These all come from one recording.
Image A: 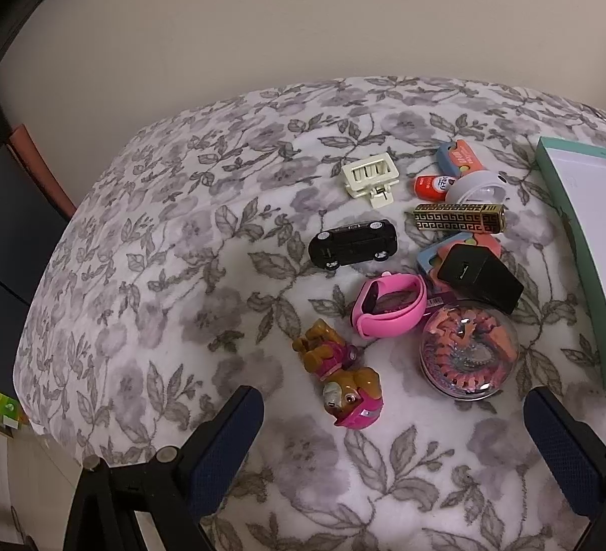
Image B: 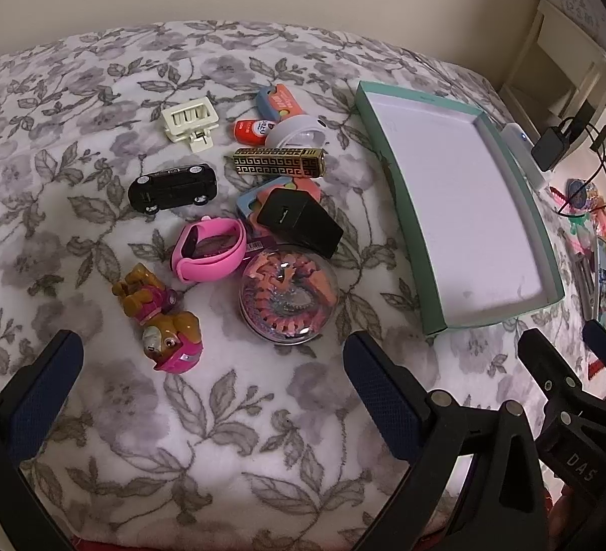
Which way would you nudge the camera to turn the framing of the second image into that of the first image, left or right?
Left
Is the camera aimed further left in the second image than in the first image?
No
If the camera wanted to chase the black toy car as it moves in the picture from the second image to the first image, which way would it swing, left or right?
Right
